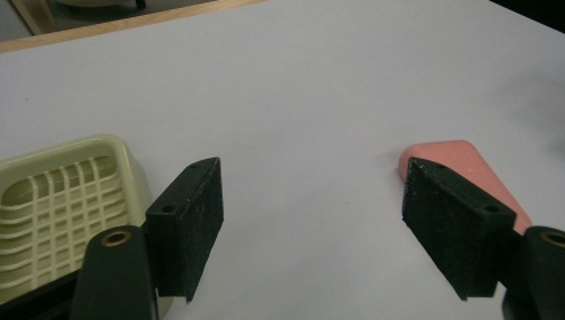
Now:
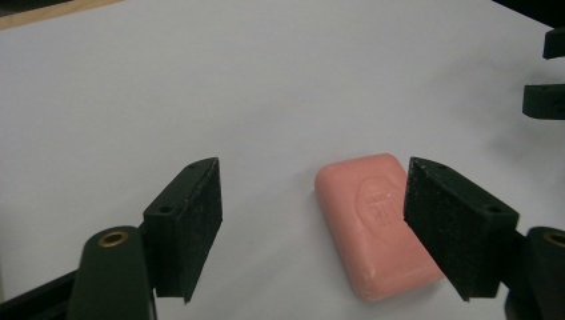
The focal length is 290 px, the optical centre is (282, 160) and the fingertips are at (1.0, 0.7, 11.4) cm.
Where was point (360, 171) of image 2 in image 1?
[442, 151]
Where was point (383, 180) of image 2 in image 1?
[463, 159]
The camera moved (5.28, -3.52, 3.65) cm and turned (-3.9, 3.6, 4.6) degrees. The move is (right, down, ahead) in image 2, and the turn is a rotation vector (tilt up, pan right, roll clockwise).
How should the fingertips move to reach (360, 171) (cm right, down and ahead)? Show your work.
In image 1: (442, 151)
Lens distortion: small
Without the rotation = (442, 151) rotated by (3.9, -3.6, -4.6) degrees = (418, 120)
Disparity in x = 418 - 360 = 58 px
Pixels from centre = 418 - 282 = 136 px
Depth = (focal length · move right - pixels from centre · move ahead) / disparity = (290 · 5.28 - 136 · 3.65) / 58 = (1531.2 - 496.4) / 58 = 1034.8 / 58 = 17.8 cm
Right of the camera = (x - centre x) · depth / focal length = (360 - 282) · 17.8 / 290 = 4.8 cm
Down from the camera = (y - centre y) · depth / focal length = (171 - 160) · 17.8 / 290 = 0.7 cm
From the fingertips = (right, down, depth) - fingertips = (4.8, 0.7, 17.8) - (1.0, 0.7, 11.4) = (3.8, 0.0, 6.4) cm
Between the fingers? no
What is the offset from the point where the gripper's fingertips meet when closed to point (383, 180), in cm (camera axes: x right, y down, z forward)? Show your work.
In image 1: (463, 159)
Lens distortion: small
Without the rotation = (463, 159) rotated by (3.9, -3.6, -4.6) degrees = (438, 126)
Disparity in x = 438 - 383 = 55 px
Pixels from centre = 438 - 282 = 156 px
Depth = (focal length · move right - pixels from centre · move ahead) / disparity = (290 · 5.28 - 156 · 3.65) / 55 = (1531.2 - 569.4) / 55 = 961.8 / 55 = 17.5 cm
Right of the camera = (x - centre x) · depth / focal length = (383 - 282) · 17.5 / 290 = 6.1 cm
Down from the camera = (y - centre y) · depth / focal length = (180 - 160) · 17.5 / 290 = 1.2 cm
From the fingertips = (right, down, depth) - fingertips = (6.1, 1.2, 17.5) - (1.0, 0.7, 11.4) = (5.1, 0.5, 6.1) cm
Between the fingers? no
